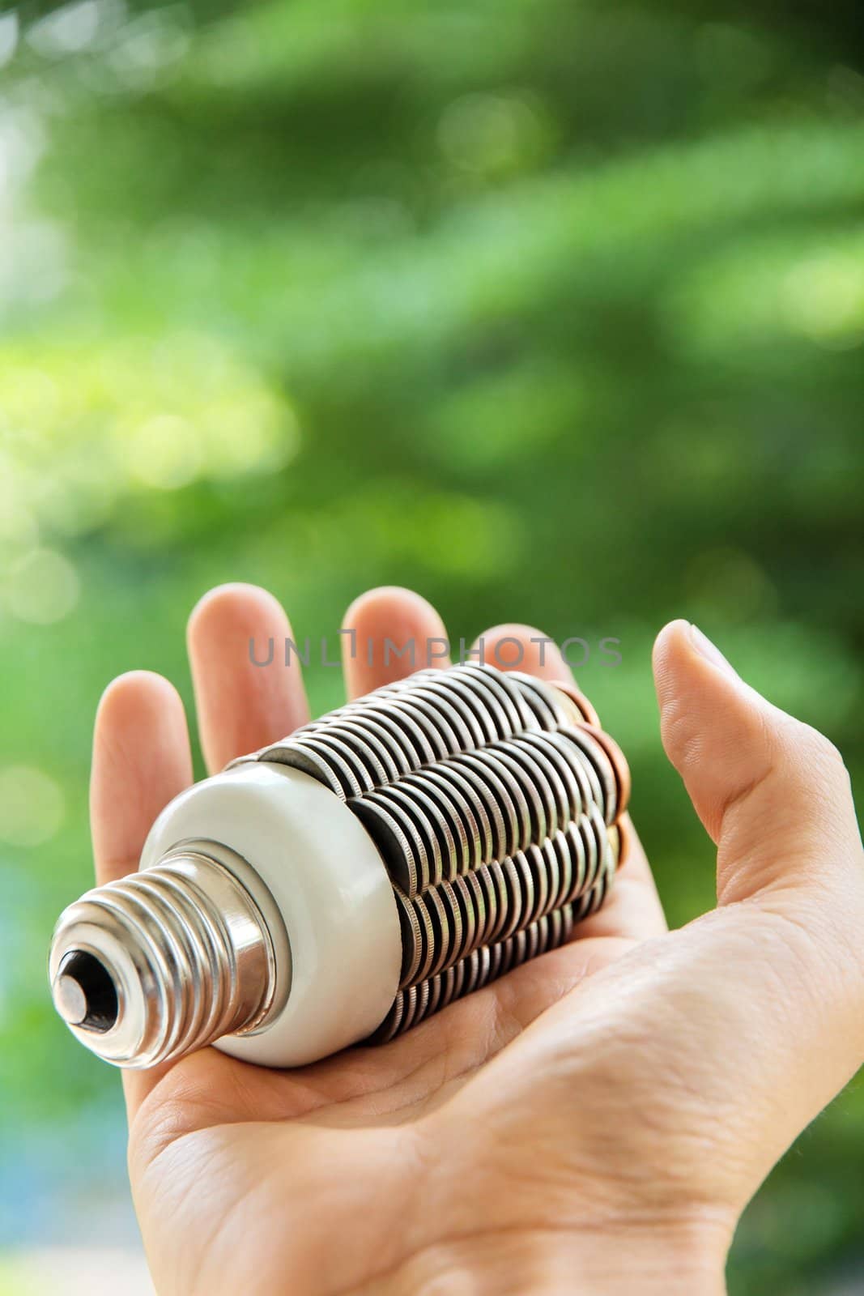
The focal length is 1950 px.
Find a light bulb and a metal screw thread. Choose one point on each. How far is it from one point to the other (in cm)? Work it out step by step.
Light bulb: at (352, 874), depth ≈ 27.1 cm
Metal screw thread: at (168, 961), depth ≈ 25.5 cm
Difference across the image ≈ 2.5 cm
Depth difference = 27.1 − 25.5 = 1.6 cm
Distance = √(difference across the image² + depth difference²) = √(2.5² + 1.6²) = 3.0 cm
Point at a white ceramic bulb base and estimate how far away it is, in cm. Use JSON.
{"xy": [306, 901], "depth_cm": 26.8}
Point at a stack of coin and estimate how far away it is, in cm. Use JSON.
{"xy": [473, 816], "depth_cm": 28.6}
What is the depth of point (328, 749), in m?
0.284
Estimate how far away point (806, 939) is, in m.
0.264
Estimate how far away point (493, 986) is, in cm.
30.2
